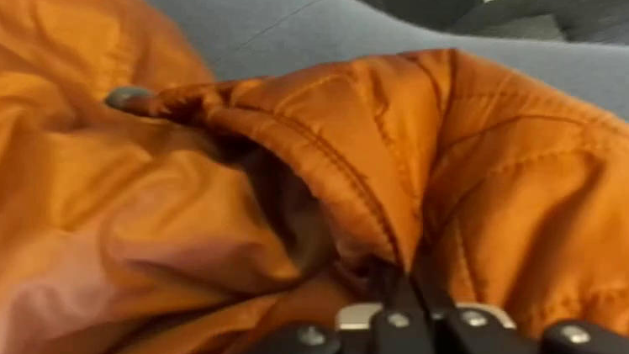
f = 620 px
The distance between the lens and the spot at pixel 493,329 is twelve centimetres.
The spot at pixel 493,329 and the spot at pixel 397,11 are one hundred fifteen centimetres apart.
The spot at pixel 441,21 sits one hundred twenty-eight centimetres from the camera.
The picture puts the spot at pixel 301,20 at a depth of forty centimetres.
